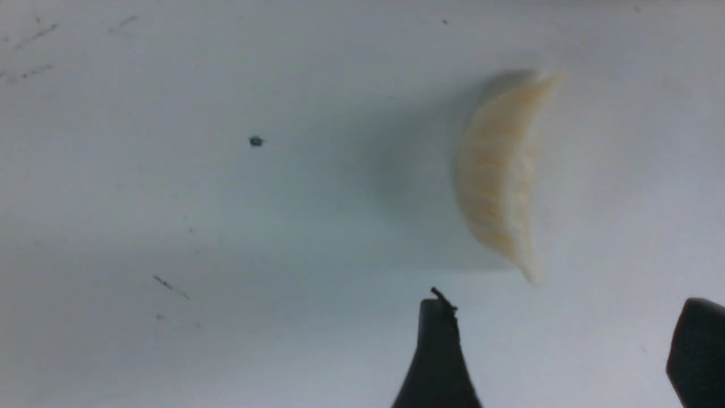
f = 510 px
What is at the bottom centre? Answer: A dark gripper finger
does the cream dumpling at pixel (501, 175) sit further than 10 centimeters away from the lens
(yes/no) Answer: Yes.
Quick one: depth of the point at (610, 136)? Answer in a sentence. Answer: The photo places the point at (610, 136) at a depth of 15.1 centimeters.
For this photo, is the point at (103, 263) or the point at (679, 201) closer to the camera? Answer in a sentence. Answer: When the point at (103, 263) and the point at (679, 201) are compared by distance to the camera, the closer is the point at (679, 201).
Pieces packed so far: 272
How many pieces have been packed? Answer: 272 pieces
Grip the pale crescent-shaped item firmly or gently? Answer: Gently
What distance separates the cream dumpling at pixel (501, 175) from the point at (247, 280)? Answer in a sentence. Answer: A string stretched from the cream dumpling at pixel (501, 175) to the point at (247, 280) would measure 9.1 centimeters.
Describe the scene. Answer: A pale, cream-to-orange crescent-shaped item that looks like a dumpling sits on a light surface with dark specks and scuffs. Dark gripper fingers reach in from the bottom and right edges, and the image is slightly blurry.
